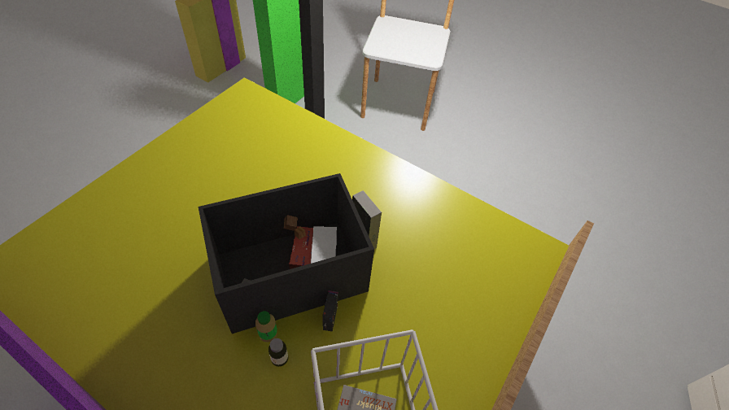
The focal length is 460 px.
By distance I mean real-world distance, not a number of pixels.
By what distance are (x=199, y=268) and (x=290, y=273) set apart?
1.250 feet

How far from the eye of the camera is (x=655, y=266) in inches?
89.42

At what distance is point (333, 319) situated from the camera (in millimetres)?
1162

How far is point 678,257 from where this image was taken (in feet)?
7.588

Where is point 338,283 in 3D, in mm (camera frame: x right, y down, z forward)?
(-68, 203, 1179)

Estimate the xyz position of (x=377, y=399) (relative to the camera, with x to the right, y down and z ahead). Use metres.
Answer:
(0.030, 0.438, 1.031)

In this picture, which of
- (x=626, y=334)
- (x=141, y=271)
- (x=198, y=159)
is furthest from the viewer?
(x=626, y=334)

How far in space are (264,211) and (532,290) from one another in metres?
0.794

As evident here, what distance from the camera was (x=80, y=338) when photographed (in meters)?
1.154

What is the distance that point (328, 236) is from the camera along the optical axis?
48.43 inches

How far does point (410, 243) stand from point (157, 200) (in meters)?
0.803

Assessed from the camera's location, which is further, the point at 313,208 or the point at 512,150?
the point at 512,150

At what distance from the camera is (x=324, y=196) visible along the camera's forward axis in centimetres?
129.2

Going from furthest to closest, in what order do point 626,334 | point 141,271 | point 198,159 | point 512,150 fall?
1. point 512,150
2. point 626,334
3. point 198,159
4. point 141,271

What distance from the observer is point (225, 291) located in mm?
1017

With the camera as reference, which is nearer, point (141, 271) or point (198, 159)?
point (141, 271)

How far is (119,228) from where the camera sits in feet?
4.475

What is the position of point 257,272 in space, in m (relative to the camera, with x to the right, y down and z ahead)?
(-0.304, 0.190, 1.296)

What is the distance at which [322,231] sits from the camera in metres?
1.241

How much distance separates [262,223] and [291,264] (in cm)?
15.1

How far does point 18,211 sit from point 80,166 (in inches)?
14.26

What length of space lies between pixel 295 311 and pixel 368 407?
1.063ft
